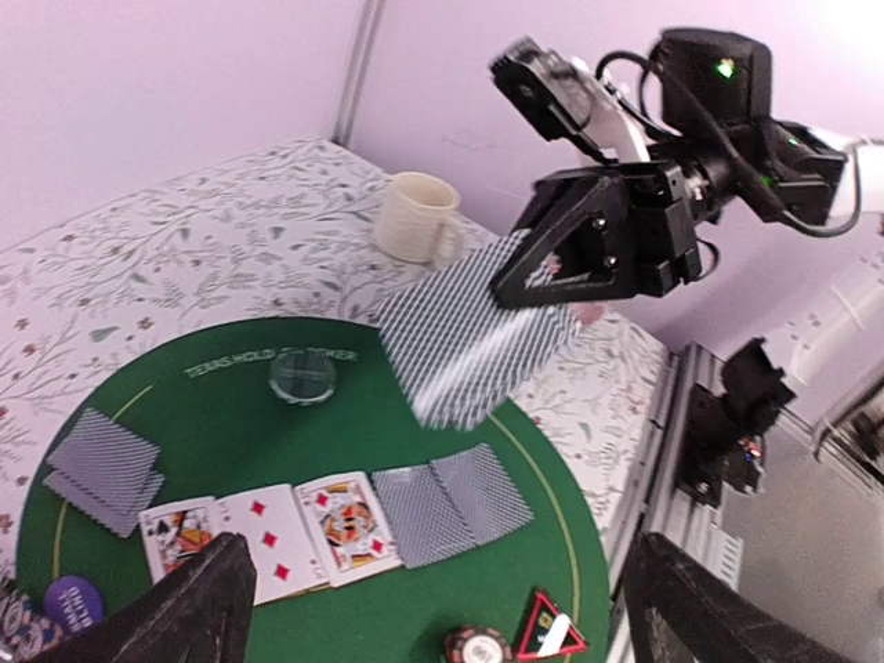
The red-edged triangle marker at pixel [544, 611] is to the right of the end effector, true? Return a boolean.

true

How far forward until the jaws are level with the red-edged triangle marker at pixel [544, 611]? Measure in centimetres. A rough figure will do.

Around 13 centimetres to go.

